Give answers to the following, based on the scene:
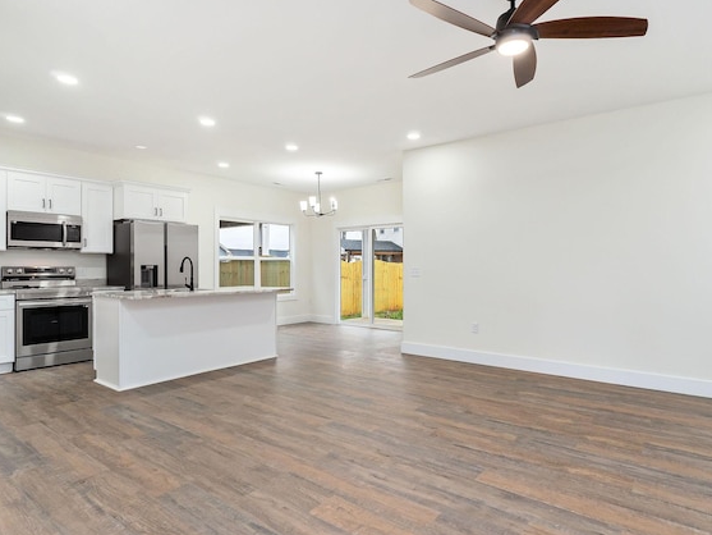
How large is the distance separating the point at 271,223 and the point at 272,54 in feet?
18.3

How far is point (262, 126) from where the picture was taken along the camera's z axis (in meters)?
4.80

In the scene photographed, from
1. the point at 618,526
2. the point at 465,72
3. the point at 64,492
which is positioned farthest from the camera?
the point at 465,72

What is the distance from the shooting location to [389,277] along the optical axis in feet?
30.9

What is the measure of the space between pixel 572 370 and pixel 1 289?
666 cm

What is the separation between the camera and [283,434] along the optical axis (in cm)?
300

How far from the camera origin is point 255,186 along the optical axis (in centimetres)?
823

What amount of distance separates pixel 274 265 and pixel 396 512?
713cm

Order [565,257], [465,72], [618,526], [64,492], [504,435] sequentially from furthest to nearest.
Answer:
1. [565,257]
2. [465,72]
3. [504,435]
4. [64,492]
5. [618,526]

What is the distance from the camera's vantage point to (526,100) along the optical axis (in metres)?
4.06

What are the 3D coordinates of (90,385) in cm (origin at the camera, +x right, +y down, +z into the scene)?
(-270, 120, 429)

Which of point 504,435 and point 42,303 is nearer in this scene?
point 504,435

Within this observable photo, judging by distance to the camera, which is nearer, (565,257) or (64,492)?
(64,492)

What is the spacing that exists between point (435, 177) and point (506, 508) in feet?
13.9

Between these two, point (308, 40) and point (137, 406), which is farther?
point (137, 406)

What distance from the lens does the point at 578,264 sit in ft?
14.8

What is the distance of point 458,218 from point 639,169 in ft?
6.51

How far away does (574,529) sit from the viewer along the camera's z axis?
189 centimetres

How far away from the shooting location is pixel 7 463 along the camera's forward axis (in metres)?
2.59

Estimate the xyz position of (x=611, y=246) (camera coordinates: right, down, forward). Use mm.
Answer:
(2688, -221, 4326)

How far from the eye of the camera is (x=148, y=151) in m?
5.90

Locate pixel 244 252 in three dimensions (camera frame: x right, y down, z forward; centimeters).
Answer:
(-218, -29, 824)

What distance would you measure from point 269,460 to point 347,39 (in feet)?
9.50
